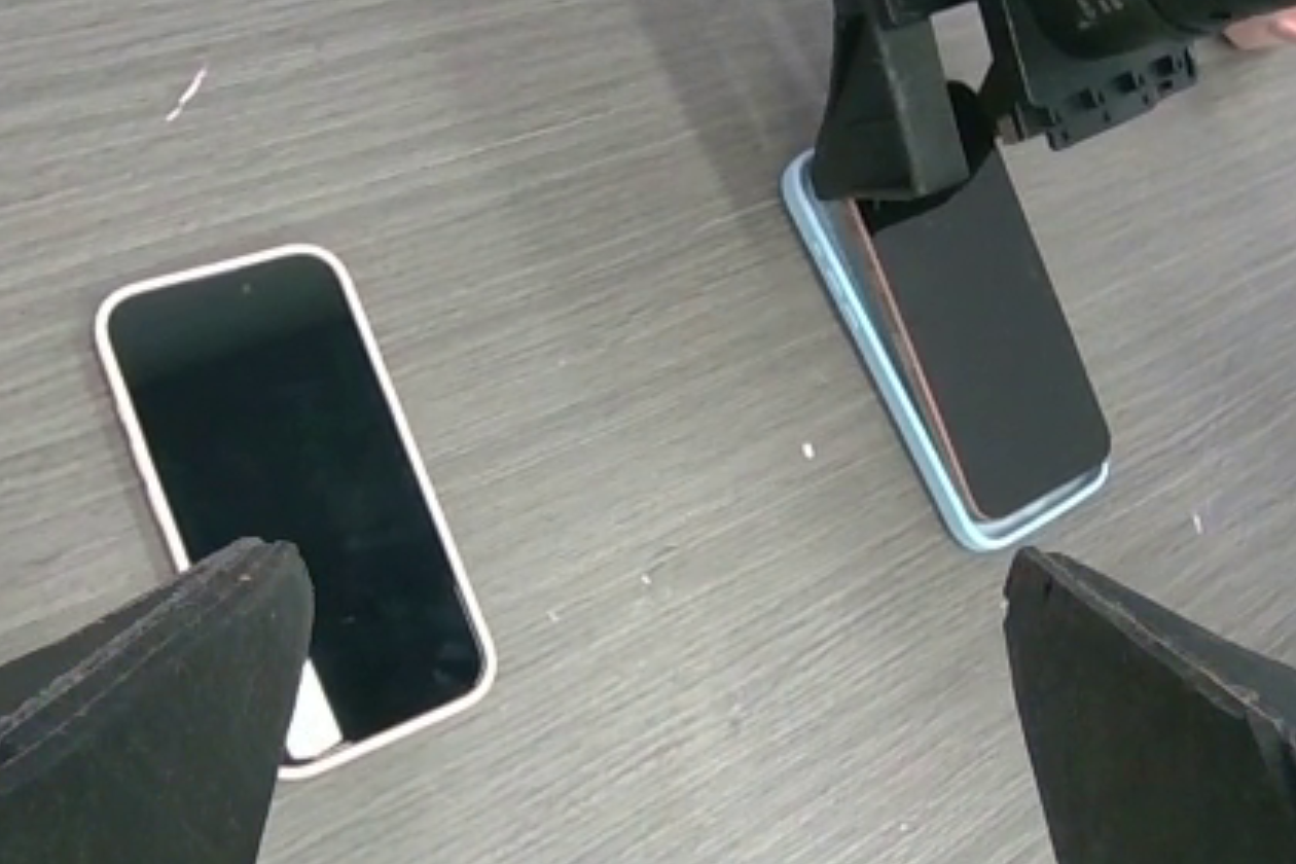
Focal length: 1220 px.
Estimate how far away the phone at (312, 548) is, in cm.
35.9
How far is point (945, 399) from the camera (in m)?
0.459
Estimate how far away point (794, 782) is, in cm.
40.3
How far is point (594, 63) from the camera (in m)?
0.446
